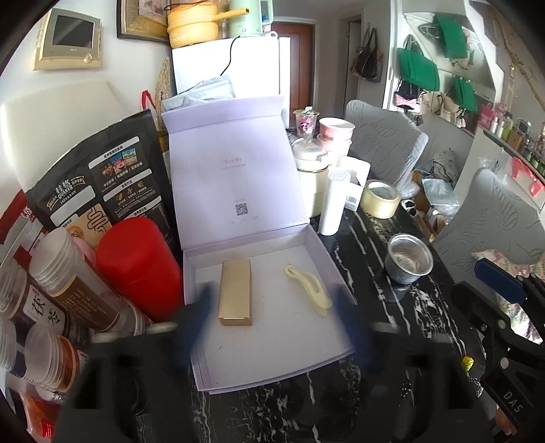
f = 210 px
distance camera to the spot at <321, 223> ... 16.4 inches
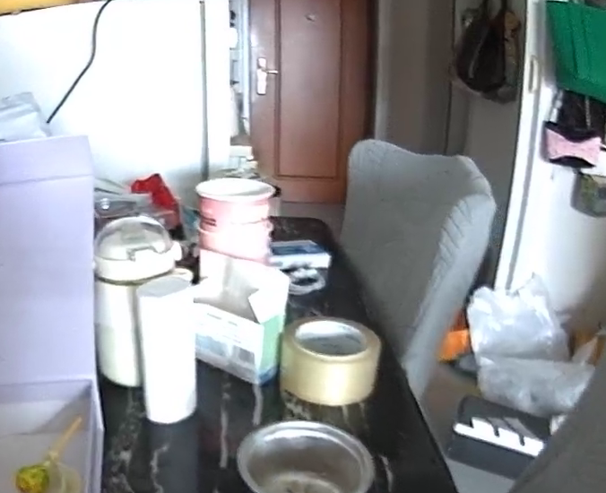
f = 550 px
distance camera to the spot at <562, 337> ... 78.9 inches
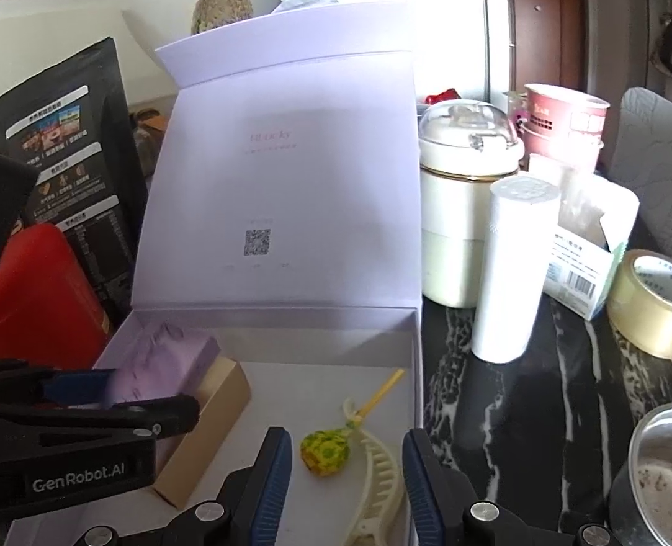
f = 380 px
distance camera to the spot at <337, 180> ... 10.4 inches
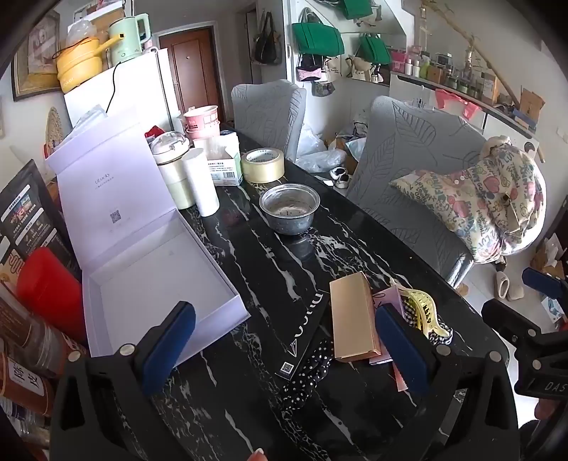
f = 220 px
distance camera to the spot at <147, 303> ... 11.1 inches
